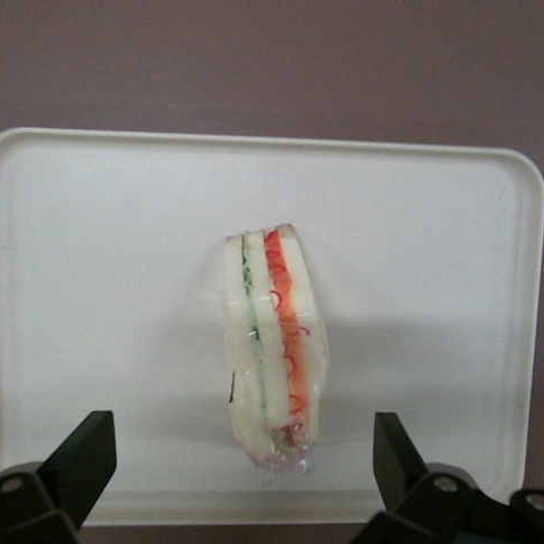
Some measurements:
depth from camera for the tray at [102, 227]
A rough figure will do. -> It's 292 millimeters away.
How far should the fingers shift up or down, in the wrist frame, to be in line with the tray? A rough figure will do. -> A correction of 64 millimeters up.
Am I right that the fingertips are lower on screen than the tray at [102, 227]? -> Yes.
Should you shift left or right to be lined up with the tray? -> Looks like left.
